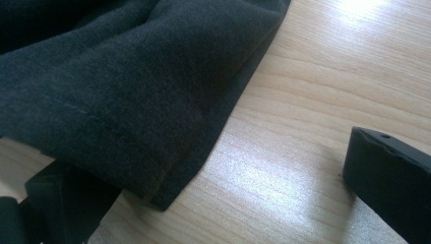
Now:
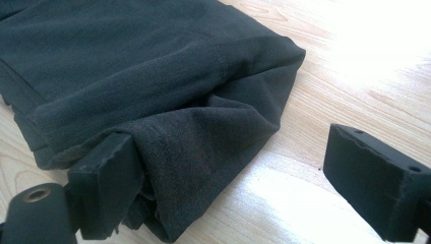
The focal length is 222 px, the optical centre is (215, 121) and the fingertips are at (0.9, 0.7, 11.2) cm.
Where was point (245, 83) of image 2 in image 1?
out of view
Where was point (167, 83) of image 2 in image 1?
out of view
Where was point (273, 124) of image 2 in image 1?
[274, 11]
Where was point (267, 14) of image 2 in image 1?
out of view
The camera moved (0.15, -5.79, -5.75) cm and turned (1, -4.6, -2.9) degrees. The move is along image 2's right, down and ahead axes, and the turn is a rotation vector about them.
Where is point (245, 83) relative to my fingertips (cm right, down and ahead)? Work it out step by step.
Match in image 1: out of view, so can't triangulate
Estimated depth ≈ 17.6 cm
Right of the camera = (x − centre x) × depth / focal length = (245 − 215) × 17.6 / 222 = 2.4 cm
Down from the camera = (y − centre y) × depth / focal length = (83 − 121) × 17.6 / 222 = -3.0 cm
Offset = (right, down, depth) − fingertips = (2.4, -3.0, 17.6) − (0.9, 0.7, 11.2) = (1.5, -3.7, 6.4) cm
Between the fingers? no
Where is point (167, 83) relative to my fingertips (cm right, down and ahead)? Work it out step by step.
Match in image 1: out of view, so can't triangulate
Estimated depth ≈ 14.7 cm
Right of the camera = (x − centre x) × depth / focal length = (167 − 215) × 14.7 / 222 = -3.2 cm
Down from the camera = (y − centre y) × depth / focal length = (83 − 121) × 14.7 / 222 = -2.5 cm
Offset = (right, down, depth) − fingertips = (-3.2, -2.5, 14.7) − (0.9, 0.7, 11.2) = (-4.1, -3.2, 3.5) cm
Between the fingers? no
